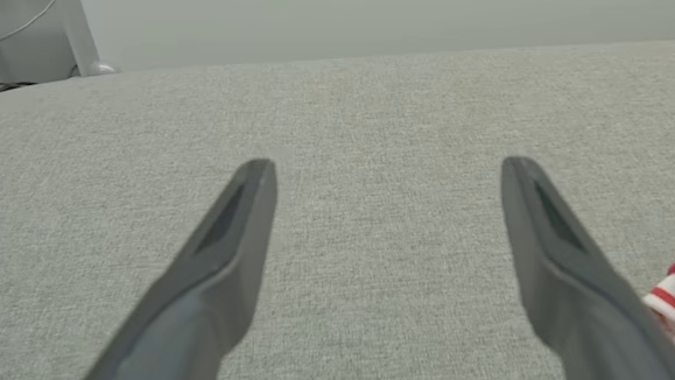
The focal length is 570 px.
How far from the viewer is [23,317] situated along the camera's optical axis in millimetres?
260

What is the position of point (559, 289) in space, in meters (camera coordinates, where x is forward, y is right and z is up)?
(0.080, 0.031, -0.014)

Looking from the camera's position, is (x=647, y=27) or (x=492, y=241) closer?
(x=492, y=241)

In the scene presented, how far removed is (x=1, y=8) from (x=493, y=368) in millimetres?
1780

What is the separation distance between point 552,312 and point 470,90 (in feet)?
1.045

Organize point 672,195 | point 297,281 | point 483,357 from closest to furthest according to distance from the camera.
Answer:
1. point 483,357
2. point 297,281
3. point 672,195

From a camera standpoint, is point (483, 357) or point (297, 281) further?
point (297, 281)

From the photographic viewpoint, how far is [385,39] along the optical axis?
0.685 meters

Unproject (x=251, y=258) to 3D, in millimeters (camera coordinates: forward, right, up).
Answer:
(86, -13, -10)

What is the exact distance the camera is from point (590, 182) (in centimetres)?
29.4

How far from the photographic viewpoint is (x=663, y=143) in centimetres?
31.6

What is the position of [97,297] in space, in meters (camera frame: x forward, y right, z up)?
(0.265, -0.108, -0.048)

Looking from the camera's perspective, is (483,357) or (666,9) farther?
(666,9)

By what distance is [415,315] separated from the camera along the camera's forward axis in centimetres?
24.3

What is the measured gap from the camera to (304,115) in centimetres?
36.6

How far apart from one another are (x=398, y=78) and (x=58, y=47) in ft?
4.000

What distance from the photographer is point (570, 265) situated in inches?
3.16

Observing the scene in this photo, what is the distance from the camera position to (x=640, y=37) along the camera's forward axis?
0.679 meters

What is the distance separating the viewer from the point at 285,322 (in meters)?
0.246

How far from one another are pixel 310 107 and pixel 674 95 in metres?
0.241

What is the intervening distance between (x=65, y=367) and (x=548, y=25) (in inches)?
24.75

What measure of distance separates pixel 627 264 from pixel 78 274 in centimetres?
25.4

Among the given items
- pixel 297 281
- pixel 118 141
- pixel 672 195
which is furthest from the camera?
pixel 118 141
